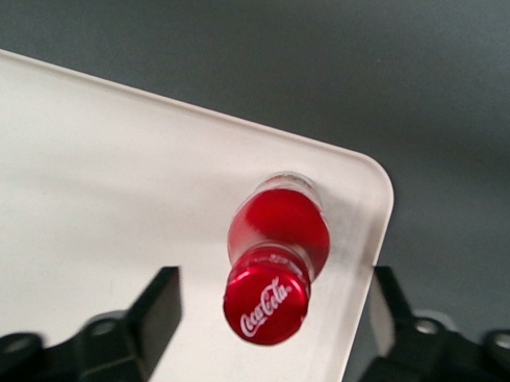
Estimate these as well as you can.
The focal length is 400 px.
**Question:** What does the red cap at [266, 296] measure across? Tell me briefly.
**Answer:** The red cap at [266, 296] measures 32 millimeters across.

